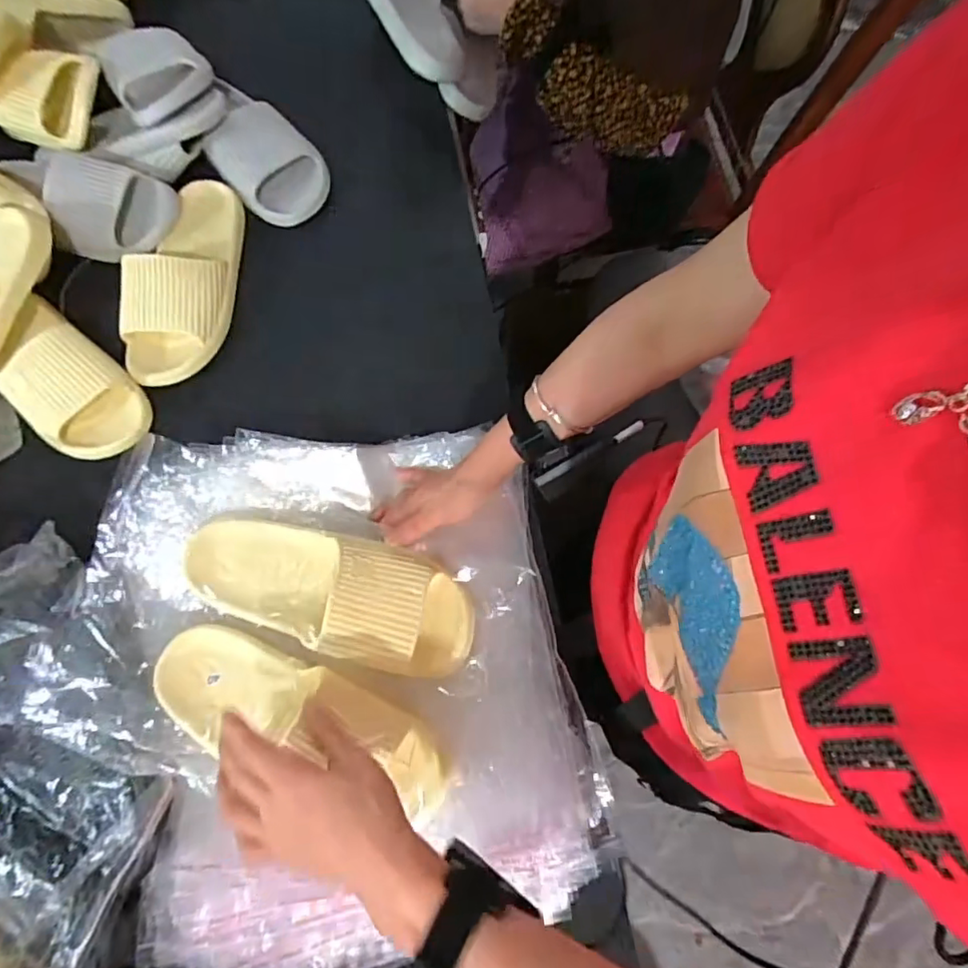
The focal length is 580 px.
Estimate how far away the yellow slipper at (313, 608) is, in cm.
51.2
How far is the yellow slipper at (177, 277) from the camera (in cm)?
68.2
